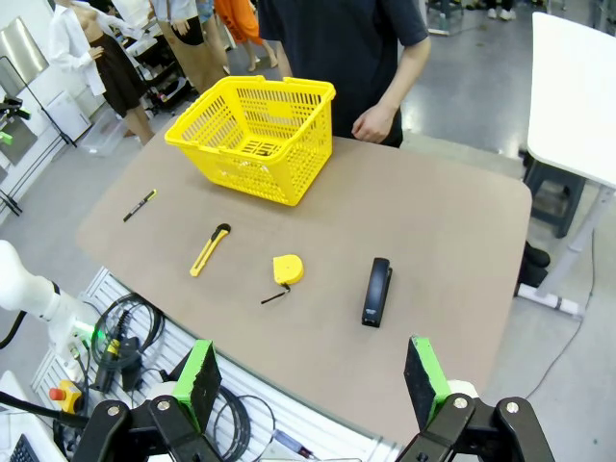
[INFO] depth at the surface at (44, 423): 719 millimetres
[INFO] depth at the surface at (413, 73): 779 millimetres
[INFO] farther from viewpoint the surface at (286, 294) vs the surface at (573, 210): the surface at (573, 210)
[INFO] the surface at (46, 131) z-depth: 3150 millimetres
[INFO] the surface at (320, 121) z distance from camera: 713 millimetres
